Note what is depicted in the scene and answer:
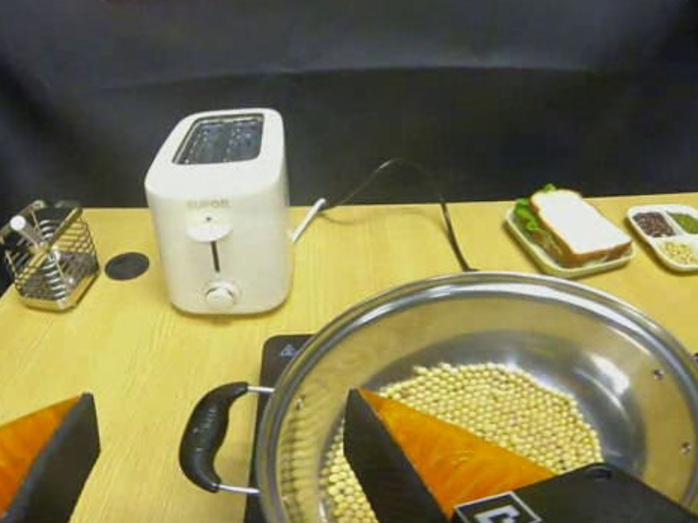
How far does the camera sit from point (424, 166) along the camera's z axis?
2.279 ft

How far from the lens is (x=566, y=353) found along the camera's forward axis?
31.9 cm

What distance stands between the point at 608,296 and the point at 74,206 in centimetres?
48.5

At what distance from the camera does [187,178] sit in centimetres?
36.4

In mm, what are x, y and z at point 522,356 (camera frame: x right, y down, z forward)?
(128, 79, 327)

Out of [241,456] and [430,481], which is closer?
[430,481]

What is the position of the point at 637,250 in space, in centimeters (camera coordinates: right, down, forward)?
(38.5, -0.2, 55.2)

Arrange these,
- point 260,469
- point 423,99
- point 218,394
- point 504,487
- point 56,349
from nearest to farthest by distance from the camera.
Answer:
point 504,487, point 260,469, point 218,394, point 56,349, point 423,99

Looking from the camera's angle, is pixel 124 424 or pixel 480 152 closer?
pixel 124 424

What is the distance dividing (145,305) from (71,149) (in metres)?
0.335

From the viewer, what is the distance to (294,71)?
583 millimetres

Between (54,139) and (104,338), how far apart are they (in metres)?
0.383

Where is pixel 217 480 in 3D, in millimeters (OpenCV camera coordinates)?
(-53, 116, 195)

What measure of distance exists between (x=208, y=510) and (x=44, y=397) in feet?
0.577

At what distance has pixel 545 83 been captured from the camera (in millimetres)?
639

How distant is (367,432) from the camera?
0.445ft

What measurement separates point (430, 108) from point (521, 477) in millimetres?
621

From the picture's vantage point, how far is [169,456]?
0.305 metres

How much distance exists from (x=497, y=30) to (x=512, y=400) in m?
0.549

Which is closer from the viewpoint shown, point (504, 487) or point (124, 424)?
point (504, 487)

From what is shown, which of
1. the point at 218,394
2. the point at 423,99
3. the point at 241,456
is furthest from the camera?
the point at 423,99

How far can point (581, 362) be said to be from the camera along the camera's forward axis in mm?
313

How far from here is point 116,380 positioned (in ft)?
1.172
